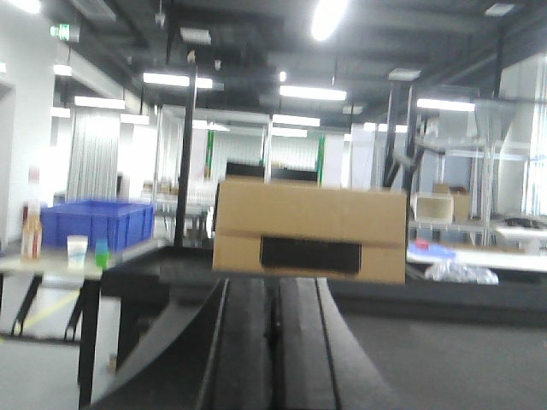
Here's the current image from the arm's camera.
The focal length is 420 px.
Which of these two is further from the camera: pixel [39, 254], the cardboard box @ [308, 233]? pixel [39, 254]
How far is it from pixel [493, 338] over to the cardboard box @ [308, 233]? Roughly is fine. 44 cm
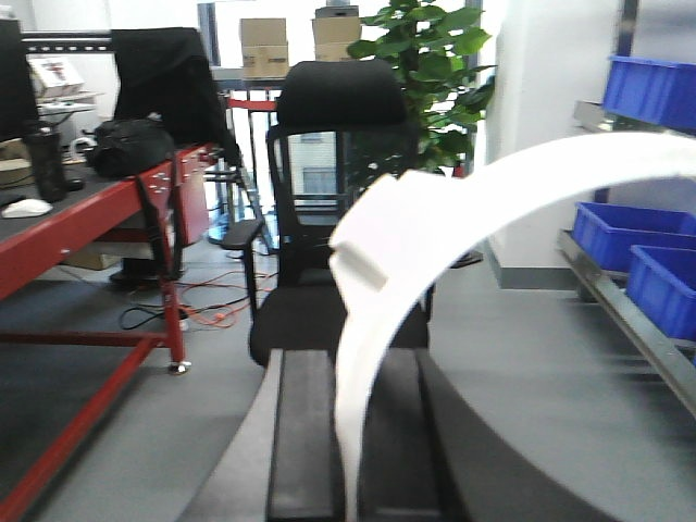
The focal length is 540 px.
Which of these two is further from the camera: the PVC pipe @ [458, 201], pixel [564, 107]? pixel [564, 107]
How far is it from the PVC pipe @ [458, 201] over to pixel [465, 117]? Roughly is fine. 276 cm
